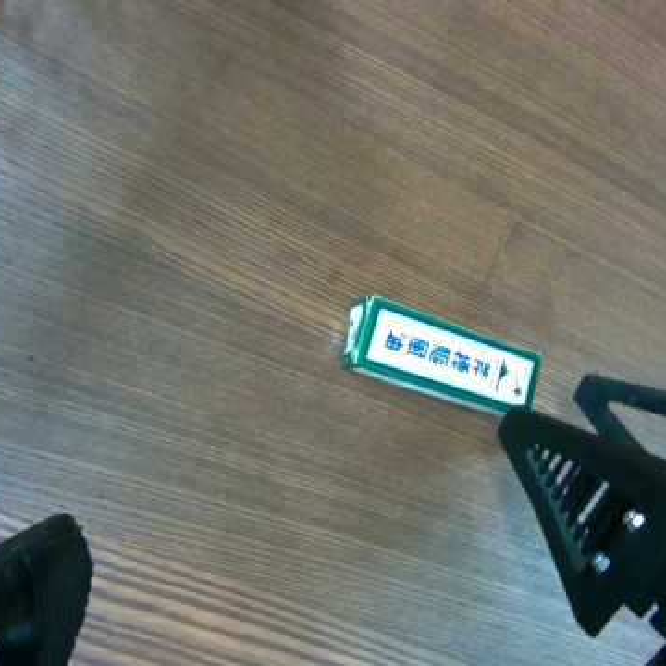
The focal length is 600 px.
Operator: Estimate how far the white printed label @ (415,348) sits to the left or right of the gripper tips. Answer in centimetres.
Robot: right by 1.1
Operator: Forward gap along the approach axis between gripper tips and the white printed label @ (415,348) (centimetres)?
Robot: 17.1
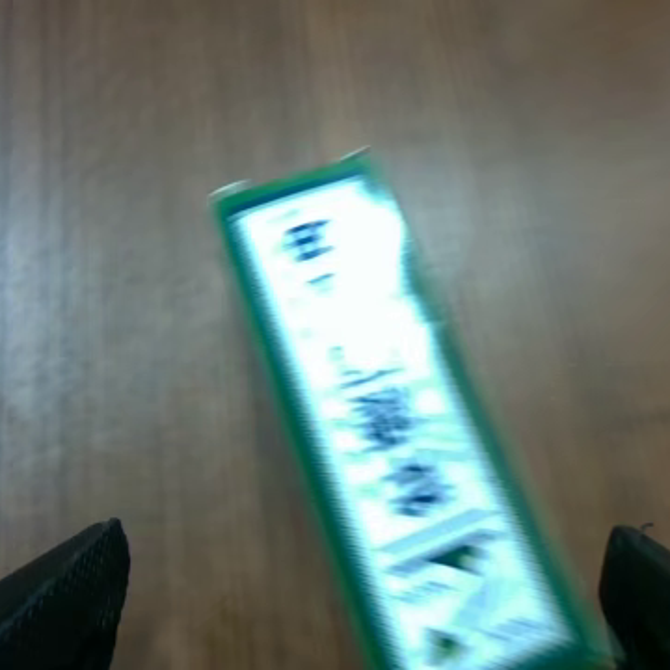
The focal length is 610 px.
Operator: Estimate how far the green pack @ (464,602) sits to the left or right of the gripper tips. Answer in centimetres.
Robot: right by 1.4
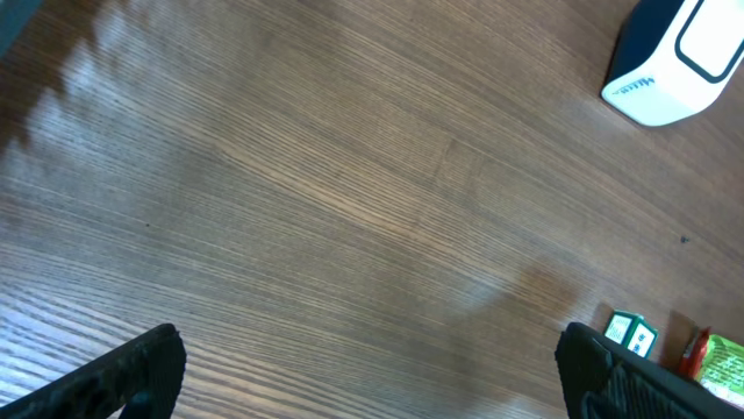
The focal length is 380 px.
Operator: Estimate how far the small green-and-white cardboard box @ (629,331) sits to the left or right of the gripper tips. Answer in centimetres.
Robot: right by 24.3
